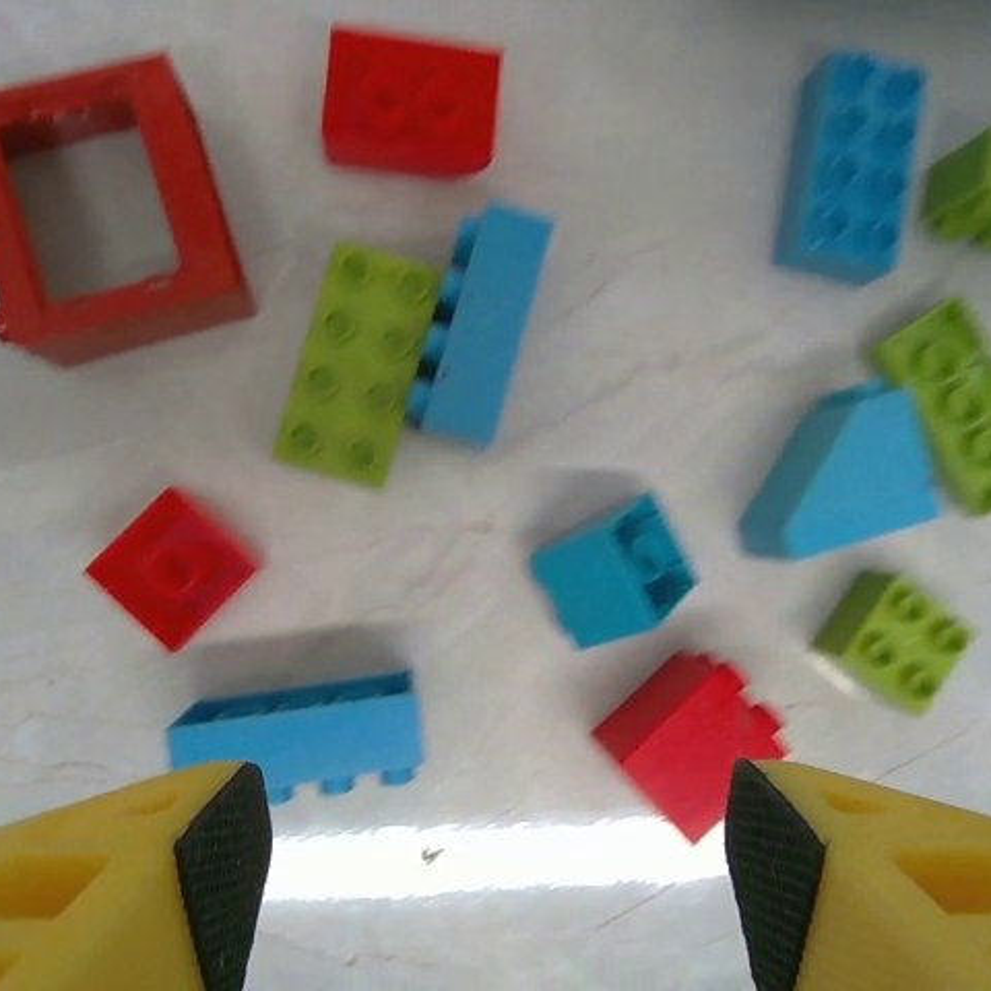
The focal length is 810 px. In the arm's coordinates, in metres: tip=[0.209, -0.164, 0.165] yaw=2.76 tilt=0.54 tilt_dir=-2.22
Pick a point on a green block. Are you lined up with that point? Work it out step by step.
Green block: pixel (965, 403)
Going straight down, the gripper lands at: (416, 650)
Error right in the picture ≈ 0.173 m
Error up in the picture ≈ 0.075 m
Picture right, in the arm's axes = (cos(yaw), sin(yaw)) = (cos(2.76), sin(2.76)) = (-0.928, 0.372)
Picture up, in the arm's axes = (-sin(yaw), cos(yaw)) = (-0.372, -0.928)
Move = error right × picture right + error up × picture up = 0.173 × (-0.928, 0.372) + 0.075 × (-0.372, -0.928) = (-0.188, -0.005) m
Target = tip + move = (0.209, -0.164) + (-0.188, -0.005) = (0.021, -0.169) m
Length of the move = √((-0.188)² + (-0.005)²) = 0.188 m
Lined up (within 0.02 m)? 0.188 ≥ 0.02, so no
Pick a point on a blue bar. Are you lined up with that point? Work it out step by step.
Blue bar: pixel (484, 323)
Going straight down, the gripper lands at: (416, 650)
Error right in the picture ≈ 0.015 m
Error up in the picture ≈ 0.089 m
Picture right, in the arm's axes = (cos(yaw), sin(yaw)) = (cos(2.76), sin(2.76)) = (-0.928, 0.372)
Picture up, in the arm's axes = (-sin(yaw), cos(yaw)) = (-0.372, -0.928)
Move = error right × picture right + error up × picture up = 0.015 × (-0.928, 0.372) + 0.089 × (-0.372, -0.928) = (-0.047, -0.077) m
Target = tip + move = (0.209, -0.164) + (-0.047, -0.077) = (0.162, -0.241) m
Length of the move = √((-0.047)² + (-0.077)²) = 0.090 m
Lined up (within 0.02 m)? 0.090 ≥ 0.02, so no
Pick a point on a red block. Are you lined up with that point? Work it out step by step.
Red block: pixel (409, 98)
Going straight down, the gripper lands at: (416, 650)
Error right in the picture ≈ -0.004 m
Error up in the picture ≈ 0.155 m
Picture right, in the arm's axes = (cos(yaw), sin(yaw)) = (cos(2.76), sin(2.76)) = (-0.928, 0.372)
Picture up, in the arm's axes = (-sin(yaw), cos(yaw)) = (-0.372, -0.928)
Move = error right × picture right + error up × picture up = -0.004 × (-0.928, 0.372) + 0.155 × (-0.372, -0.928) = (-0.054, -0.145) m
Target = tip + move = (0.209, -0.164) + (-0.054, -0.145) = (0.155, -0.309) m
Length of the move = √((-0.054)² + (-0.145)²) = 0.155 m
Lined up (within 0.02 m)? 0.155 ≥ 0.02, so no
